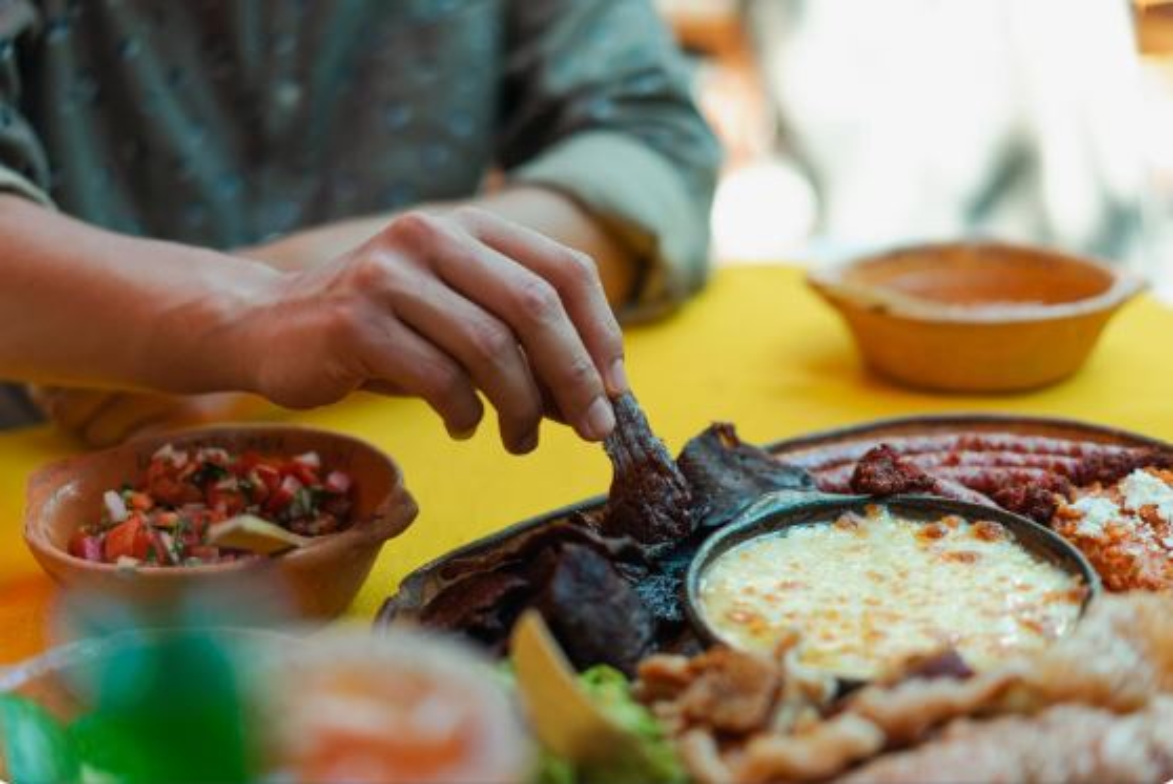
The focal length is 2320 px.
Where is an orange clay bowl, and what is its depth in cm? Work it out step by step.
Pixel: (249, 581)
Edges: (26, 530), (413, 518)
Size in the image = sqrt((413 - 26)**2 + (530 - 518)**2) = 387 px
Actual size ~ 13.6 cm
Depth = focal length * actual size / size in the image = 2320 * 13.6 / 387 = 81.5 cm
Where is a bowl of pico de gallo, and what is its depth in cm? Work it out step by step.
Pixel: (219, 518)
Edges: (26, 526), (413, 509)
Size in the image = sqrt((413 - 26)**2 + (526 - 509)**2) = 387 px
Actual size ~ 14.2 cm
Depth = focal length * actual size / size in the image = 2320 * 14.2 / 387 = 85.1 cm
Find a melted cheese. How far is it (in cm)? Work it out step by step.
Pixel: (886, 593)
Edges: (701, 593), (1079, 597)
Size in the image = sqrt((1079 - 701)**2 + (597 - 593)**2) = 378 px
Actual size ~ 12.5 cm
Depth = focal length * actual size / size in the image = 2320 * 12.5 / 378 = 76.7 cm
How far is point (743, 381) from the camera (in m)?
1.092
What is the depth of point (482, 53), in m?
1.282
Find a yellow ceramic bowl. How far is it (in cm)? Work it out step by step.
Pixel: (976, 314)
Edges: (812, 284), (1136, 293)
Size in the image = sqrt((1136 - 812)**2 + (293 - 284)**2) = 324 px
Actual size ~ 15.0 cm
Depth = focal length * actual size / size in the image = 2320 * 15.0 / 324 = 107.4 cm
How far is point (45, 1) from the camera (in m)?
1.129
